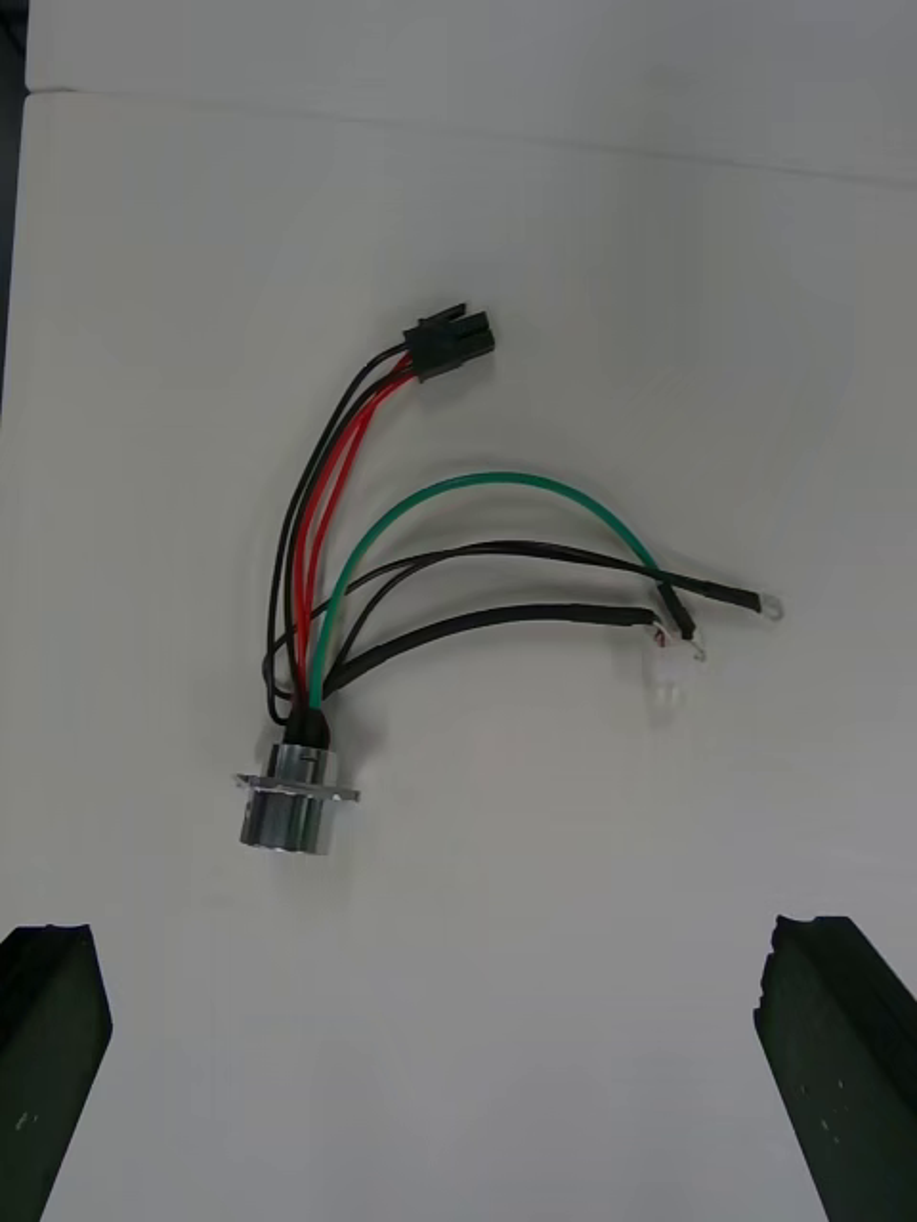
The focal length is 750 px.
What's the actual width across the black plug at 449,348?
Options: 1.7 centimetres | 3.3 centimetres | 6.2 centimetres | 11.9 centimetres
1.7 centimetres

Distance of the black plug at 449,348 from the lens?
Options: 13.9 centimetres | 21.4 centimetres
21.4 centimetres

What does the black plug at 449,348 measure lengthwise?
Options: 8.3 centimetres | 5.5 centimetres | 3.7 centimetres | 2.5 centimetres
2.5 centimetres

